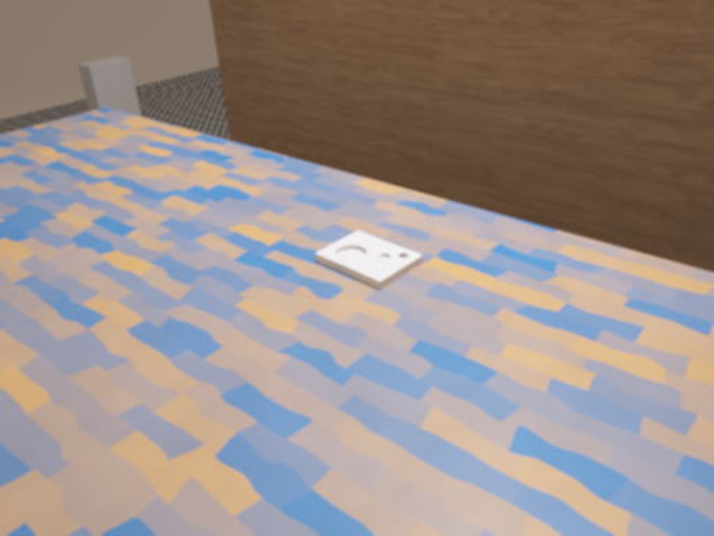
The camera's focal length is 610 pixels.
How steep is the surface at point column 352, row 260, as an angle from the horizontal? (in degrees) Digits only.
8
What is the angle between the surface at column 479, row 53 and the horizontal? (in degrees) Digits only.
90
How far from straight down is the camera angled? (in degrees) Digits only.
60
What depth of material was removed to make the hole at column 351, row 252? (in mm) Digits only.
5
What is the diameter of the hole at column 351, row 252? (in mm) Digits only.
36
